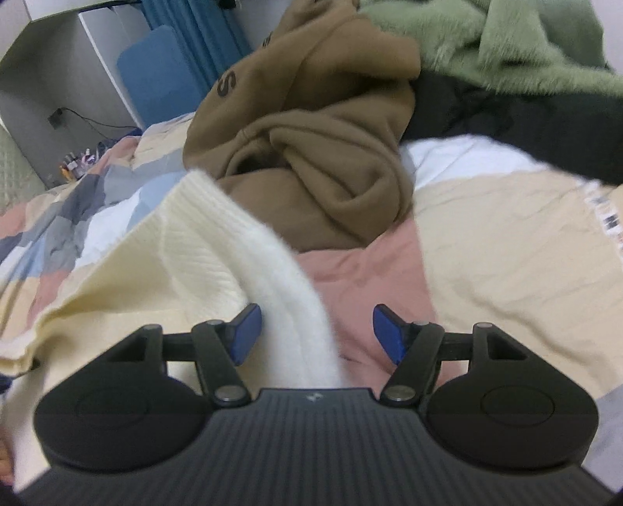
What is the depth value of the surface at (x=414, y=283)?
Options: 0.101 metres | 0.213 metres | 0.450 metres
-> 0.213 metres
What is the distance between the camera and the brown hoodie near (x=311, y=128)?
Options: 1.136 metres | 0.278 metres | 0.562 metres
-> 0.278 metres
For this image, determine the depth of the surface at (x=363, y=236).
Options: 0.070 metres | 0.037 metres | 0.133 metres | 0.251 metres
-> 0.251 metres
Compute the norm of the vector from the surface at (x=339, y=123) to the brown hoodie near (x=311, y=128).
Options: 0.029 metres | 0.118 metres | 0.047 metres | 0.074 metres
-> 0.029 metres
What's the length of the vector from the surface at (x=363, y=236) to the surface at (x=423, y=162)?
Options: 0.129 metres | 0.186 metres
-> 0.129 metres
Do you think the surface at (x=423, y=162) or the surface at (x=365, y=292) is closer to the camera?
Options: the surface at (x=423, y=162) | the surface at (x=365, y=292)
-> the surface at (x=365, y=292)
